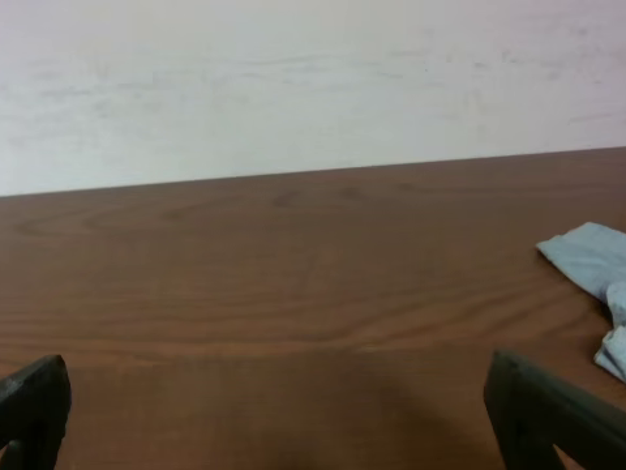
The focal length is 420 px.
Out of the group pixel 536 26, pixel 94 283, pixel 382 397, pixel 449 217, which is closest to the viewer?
pixel 382 397

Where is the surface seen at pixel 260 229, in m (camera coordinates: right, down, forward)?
(-0.060, -0.007, 0.474)

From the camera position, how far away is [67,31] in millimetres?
489

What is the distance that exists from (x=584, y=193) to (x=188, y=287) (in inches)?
18.21

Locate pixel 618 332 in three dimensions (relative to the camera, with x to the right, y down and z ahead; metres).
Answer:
(0.199, 0.064, 0.295)

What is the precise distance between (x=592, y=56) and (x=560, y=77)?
4.2 centimetres

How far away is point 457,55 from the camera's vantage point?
55.3 cm

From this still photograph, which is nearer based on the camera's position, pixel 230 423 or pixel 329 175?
pixel 230 423

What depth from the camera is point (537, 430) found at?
82 millimetres

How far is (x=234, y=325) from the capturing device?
1.128 feet

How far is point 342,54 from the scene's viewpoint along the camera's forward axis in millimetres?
538

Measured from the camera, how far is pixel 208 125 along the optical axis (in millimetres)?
565

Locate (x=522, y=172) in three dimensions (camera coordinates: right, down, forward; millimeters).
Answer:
(272, -81, 578)

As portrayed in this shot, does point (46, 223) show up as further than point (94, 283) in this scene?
Yes

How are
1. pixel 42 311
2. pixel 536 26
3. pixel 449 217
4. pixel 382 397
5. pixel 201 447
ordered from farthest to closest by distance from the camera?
1. pixel 536 26
2. pixel 449 217
3. pixel 42 311
4. pixel 382 397
5. pixel 201 447

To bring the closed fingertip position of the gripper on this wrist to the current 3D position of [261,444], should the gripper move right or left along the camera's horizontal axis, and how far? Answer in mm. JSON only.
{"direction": "left", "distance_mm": 23}

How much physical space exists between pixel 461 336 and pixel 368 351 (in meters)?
0.072

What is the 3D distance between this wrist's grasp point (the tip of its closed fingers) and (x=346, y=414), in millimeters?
199

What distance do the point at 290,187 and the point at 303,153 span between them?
0.204 ft

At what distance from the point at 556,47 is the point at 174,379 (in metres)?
0.594

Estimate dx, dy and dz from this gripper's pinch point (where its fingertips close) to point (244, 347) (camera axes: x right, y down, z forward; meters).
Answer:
(-0.044, 0.052, 0.228)

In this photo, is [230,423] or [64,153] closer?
[230,423]

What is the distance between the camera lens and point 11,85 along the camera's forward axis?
51.3 centimetres

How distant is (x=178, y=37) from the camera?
507 mm

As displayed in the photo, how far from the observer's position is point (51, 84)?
517mm

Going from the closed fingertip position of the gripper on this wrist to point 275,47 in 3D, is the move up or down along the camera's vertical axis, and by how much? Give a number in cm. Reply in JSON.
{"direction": "up", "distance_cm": 26.9}

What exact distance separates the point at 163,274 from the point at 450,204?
0.333m
